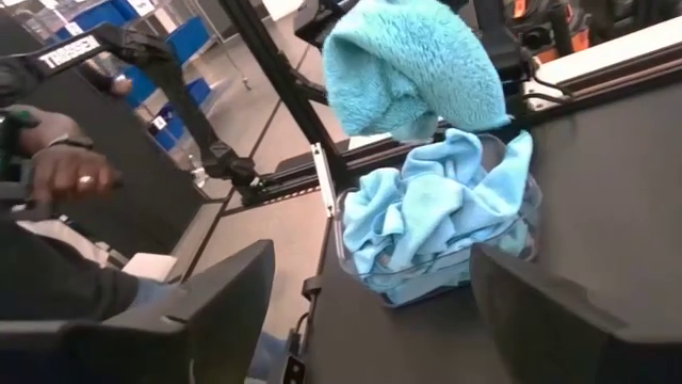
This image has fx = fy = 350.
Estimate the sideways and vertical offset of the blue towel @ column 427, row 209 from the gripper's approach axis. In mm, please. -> 87 mm to the right, 102 mm down.
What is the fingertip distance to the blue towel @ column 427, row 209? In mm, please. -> 304 mm.
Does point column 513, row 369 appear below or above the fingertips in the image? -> Below.
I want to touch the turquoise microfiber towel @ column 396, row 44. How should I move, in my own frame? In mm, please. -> 27 mm to the right, 69 mm up, 163 mm forward.
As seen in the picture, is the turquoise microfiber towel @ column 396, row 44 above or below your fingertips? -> Above.
